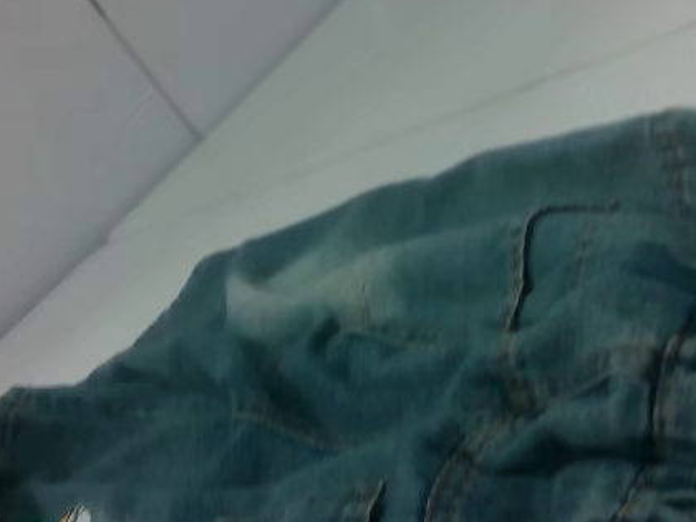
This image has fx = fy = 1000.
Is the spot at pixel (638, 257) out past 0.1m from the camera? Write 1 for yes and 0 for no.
1
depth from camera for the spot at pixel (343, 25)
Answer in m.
1.215m
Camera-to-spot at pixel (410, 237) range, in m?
0.516m
